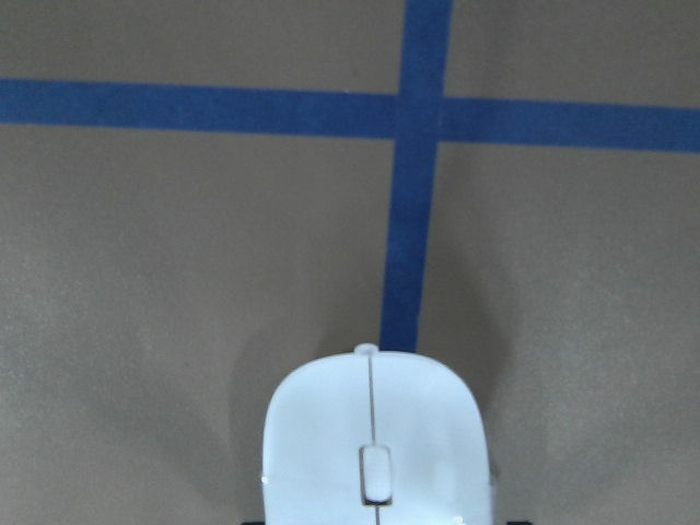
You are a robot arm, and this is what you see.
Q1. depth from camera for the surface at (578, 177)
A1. 122 mm

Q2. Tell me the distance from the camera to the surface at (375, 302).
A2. 133 mm

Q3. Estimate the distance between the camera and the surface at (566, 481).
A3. 151 mm

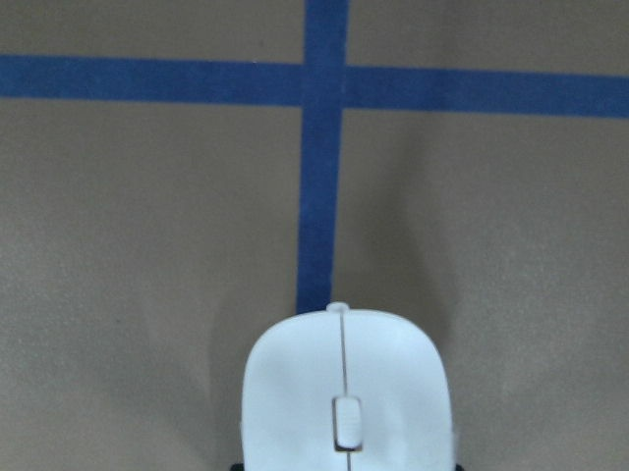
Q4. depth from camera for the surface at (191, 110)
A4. 115 mm

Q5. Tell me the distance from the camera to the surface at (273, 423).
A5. 123 mm

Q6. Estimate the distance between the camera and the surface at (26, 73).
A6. 113 mm

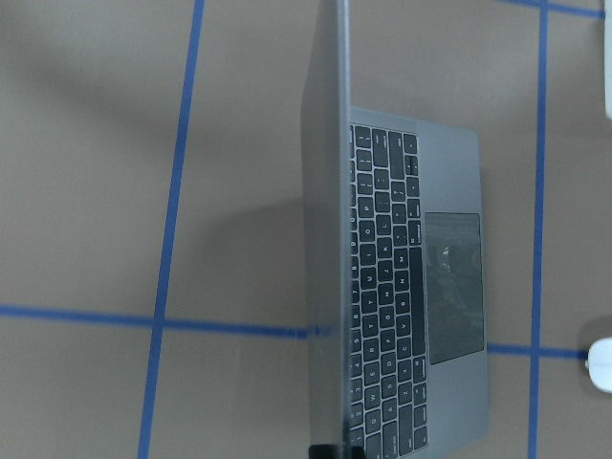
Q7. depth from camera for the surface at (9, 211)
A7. 432 mm

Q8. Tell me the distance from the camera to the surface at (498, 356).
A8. 475 mm

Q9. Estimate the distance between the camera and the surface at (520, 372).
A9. 476 mm

